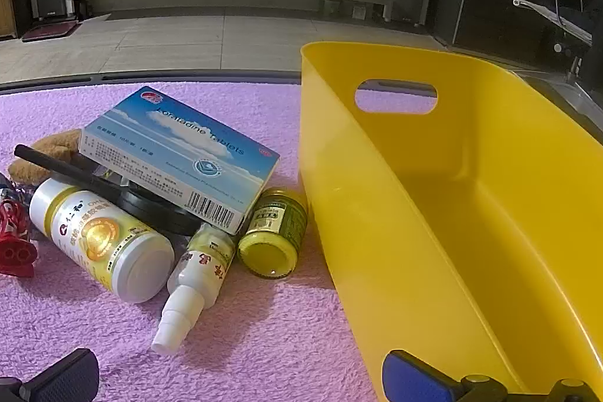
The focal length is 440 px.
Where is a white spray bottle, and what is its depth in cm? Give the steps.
Location: (196, 278)
Edge pixels: (168, 279), (212, 304)
Span in the image = √((212 − 168)² + (304 − 279)²) = 51 px
True span ≈ 2.9 cm
Depth = focal length × true span / span in the image = 440 × 2.9 / 51 = 25.0 cm
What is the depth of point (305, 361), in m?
0.238
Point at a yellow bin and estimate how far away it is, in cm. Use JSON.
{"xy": [486, 238], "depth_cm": 32.4}
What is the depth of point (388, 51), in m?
0.302
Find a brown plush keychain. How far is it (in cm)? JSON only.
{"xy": [65, 143], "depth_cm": 32.9}
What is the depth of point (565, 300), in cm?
27.0
